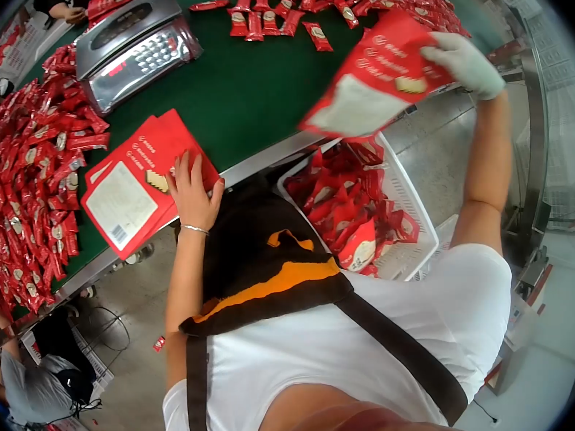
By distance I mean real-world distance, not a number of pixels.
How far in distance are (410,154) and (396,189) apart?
560mm

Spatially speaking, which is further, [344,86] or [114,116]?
[114,116]

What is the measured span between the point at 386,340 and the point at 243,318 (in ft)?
0.519

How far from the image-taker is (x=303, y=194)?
0.786m

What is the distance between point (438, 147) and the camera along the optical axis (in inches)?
51.60

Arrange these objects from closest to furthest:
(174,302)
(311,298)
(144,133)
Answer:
(311,298) → (174,302) → (144,133)

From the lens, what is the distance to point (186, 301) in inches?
13.94

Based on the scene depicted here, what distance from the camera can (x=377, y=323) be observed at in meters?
0.178

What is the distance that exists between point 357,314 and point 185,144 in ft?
1.518

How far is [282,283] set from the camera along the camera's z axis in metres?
0.269

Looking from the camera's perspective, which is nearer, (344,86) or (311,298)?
(311,298)

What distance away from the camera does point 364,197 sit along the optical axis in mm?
1049

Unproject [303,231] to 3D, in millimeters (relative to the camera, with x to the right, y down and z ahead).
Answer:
(39, 39, 551)

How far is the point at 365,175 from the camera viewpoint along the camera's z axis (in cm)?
96.2

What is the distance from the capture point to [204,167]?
0.448 m

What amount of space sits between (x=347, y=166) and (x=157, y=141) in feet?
2.516

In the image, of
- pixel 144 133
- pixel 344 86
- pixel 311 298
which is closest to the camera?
pixel 311 298

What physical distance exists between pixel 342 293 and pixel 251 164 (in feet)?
1.183

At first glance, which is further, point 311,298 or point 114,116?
point 114,116

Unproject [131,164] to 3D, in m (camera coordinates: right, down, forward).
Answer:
(-0.367, -0.122, 0.422)

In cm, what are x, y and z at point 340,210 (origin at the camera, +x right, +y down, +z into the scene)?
(18.4, -1.6, 76.5)

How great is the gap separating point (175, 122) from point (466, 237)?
58.7cm

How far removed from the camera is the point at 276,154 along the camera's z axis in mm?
507
